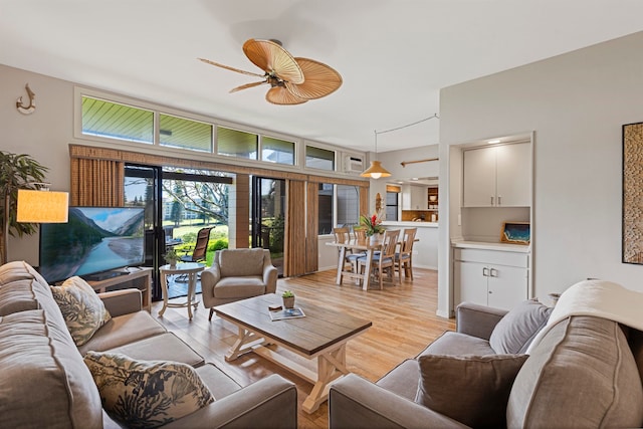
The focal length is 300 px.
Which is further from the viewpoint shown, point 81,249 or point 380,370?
point 81,249

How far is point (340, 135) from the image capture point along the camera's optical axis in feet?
19.8

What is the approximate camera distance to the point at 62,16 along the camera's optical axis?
2357mm

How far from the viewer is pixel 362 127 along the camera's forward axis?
17.8 feet

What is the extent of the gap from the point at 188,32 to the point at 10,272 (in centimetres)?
216

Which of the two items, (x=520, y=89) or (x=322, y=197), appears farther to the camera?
(x=322, y=197)

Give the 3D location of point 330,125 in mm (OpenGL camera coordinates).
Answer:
(149, 1561, -5320)

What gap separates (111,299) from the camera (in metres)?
2.41

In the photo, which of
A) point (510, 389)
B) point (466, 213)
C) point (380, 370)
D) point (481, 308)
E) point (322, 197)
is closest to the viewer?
point (510, 389)

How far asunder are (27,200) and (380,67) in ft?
11.5

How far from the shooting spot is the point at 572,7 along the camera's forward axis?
223cm

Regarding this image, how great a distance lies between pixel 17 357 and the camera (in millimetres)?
850

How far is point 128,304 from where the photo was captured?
2.48 meters

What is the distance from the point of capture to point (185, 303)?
3.93 m

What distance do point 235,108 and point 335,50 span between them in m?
2.05

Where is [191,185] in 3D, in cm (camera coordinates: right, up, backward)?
(-249, 56, -583)

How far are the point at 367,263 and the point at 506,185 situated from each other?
236 cm

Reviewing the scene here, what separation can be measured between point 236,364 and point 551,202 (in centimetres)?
333

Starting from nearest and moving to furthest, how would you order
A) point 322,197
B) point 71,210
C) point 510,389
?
1. point 510,389
2. point 71,210
3. point 322,197

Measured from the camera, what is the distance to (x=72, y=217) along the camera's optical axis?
3131mm

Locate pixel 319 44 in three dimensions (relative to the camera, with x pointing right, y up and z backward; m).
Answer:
(-0.01, 1.54, -2.77)

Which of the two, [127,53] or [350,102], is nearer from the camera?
[127,53]

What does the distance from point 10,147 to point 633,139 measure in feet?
19.5
